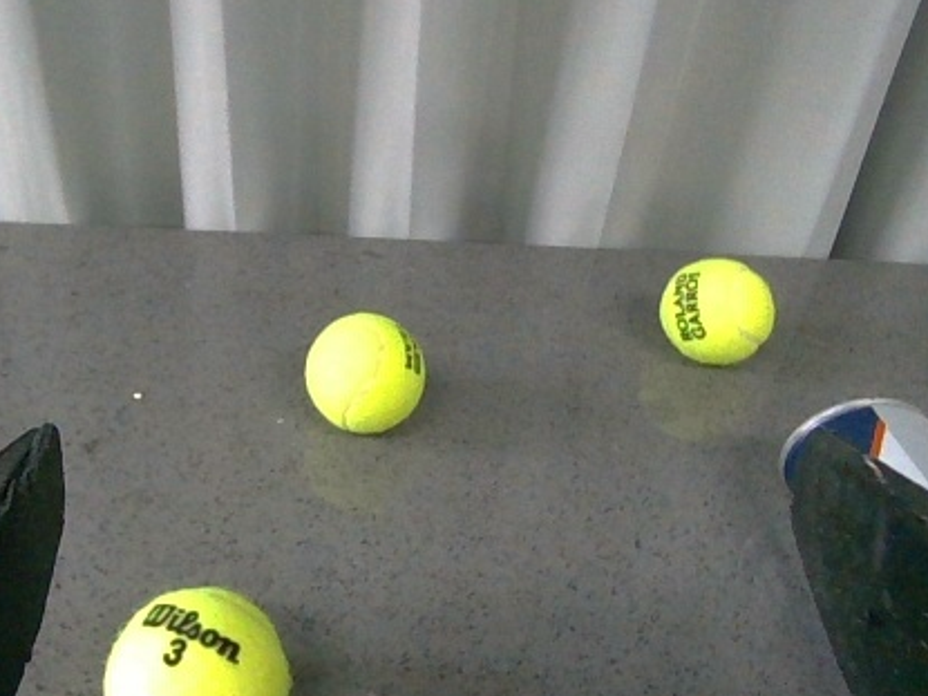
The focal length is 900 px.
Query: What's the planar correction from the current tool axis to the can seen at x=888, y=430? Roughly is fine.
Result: right: 0.23 meters / down: 0.18 meters
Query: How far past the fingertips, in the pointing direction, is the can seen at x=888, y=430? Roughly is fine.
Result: 0.23 meters
